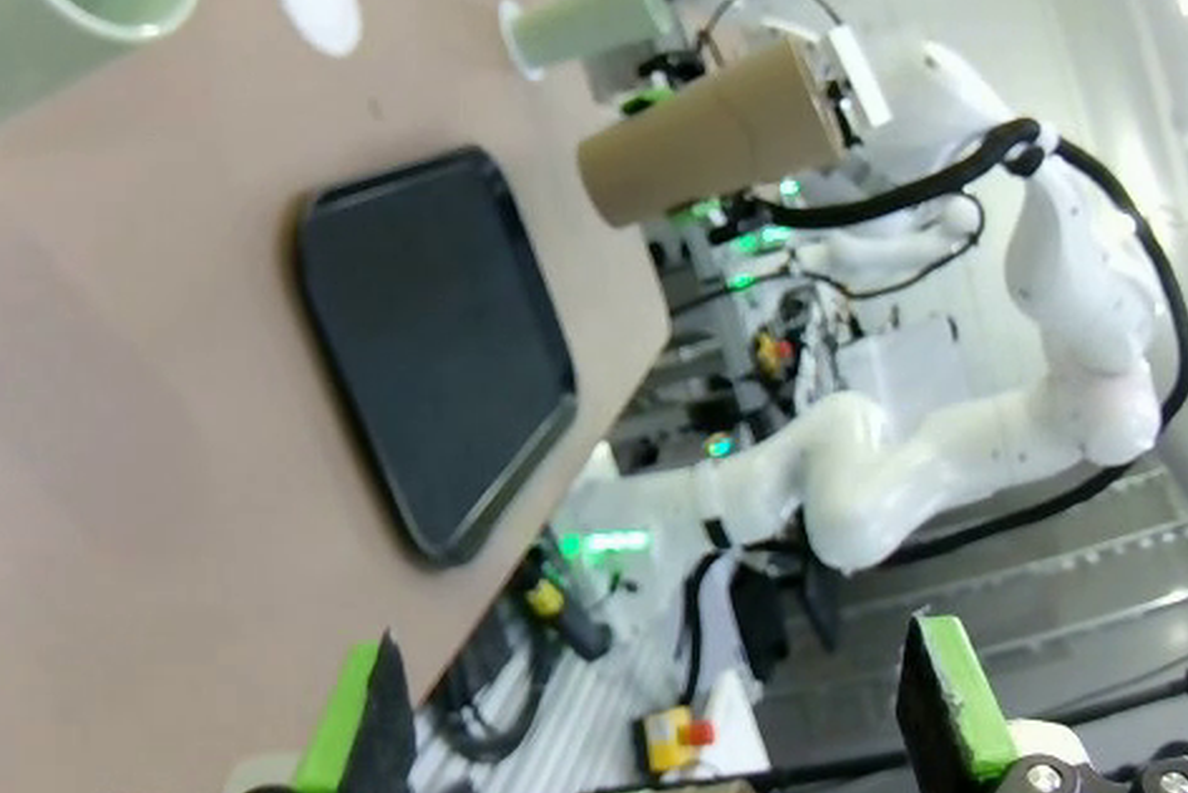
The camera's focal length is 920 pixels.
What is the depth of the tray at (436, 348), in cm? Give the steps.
Physical size ≈ 25.9 cm
Opposite edges: (379, 175), (504, 507)
Apparent size = √((504 - 379)² + (507 - 175)²) = 355 px
Depth = focal length · physical size / apparent size = 920 · 25.9 / 355 = 67.1 cm
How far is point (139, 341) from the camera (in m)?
0.400
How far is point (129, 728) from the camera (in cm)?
33.3
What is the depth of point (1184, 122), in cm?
358.7
